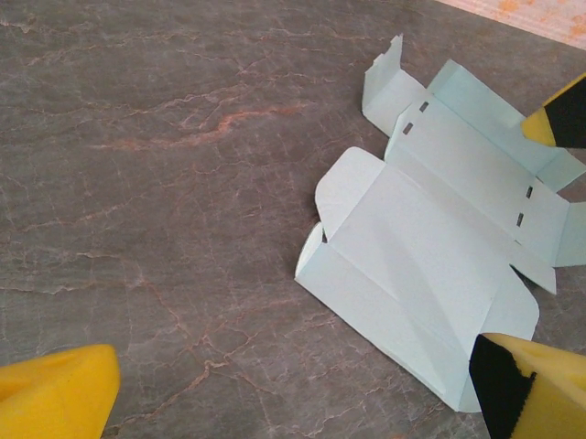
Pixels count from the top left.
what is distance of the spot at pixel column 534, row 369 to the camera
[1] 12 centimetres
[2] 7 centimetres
2
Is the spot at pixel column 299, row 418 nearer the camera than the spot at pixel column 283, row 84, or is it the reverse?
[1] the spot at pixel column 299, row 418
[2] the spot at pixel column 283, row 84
1
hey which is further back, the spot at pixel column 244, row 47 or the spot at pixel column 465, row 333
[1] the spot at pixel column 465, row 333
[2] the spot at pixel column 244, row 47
2
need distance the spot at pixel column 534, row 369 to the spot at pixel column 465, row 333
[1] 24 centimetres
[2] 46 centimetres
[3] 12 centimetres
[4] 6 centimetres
1
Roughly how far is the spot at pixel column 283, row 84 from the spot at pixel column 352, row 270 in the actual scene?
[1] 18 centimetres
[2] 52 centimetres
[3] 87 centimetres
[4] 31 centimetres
1
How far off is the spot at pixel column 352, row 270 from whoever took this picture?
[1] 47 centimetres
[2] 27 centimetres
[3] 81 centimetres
2
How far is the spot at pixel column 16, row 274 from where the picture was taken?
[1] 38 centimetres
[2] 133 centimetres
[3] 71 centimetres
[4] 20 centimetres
4
